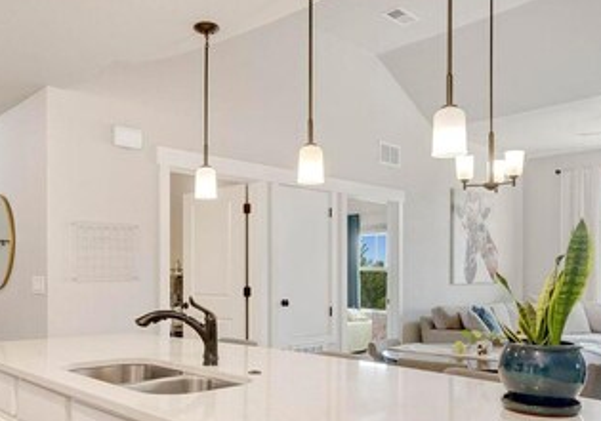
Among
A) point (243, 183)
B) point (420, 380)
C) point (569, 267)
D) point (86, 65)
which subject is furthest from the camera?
point (243, 183)

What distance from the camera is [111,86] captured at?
3.89m

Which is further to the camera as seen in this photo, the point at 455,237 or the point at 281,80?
the point at 455,237

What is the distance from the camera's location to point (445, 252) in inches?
275

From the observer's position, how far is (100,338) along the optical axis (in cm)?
300

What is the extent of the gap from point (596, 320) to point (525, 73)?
3.64 metres

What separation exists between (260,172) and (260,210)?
1.05 ft

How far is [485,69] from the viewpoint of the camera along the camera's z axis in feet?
19.8

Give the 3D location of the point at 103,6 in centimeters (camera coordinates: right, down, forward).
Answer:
(-91, -92, 267)

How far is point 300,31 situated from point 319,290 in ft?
7.34

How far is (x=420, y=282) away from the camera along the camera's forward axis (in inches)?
257

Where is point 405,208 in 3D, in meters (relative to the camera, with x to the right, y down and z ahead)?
(1.14, 0.01, 6.38)

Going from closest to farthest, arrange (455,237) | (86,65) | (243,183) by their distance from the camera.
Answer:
(86,65) < (243,183) < (455,237)

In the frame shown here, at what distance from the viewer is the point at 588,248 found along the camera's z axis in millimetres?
1434

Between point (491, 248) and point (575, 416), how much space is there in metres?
6.77

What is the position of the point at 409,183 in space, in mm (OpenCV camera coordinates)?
(1188, -260, 6472)

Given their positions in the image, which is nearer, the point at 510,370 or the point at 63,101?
the point at 510,370

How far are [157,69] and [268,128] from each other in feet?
3.70

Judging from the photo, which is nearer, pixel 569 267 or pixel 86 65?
pixel 569 267

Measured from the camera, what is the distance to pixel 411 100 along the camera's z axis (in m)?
6.53

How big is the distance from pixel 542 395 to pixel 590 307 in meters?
7.10

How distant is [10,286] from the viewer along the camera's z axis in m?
3.90

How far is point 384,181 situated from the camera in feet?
20.0
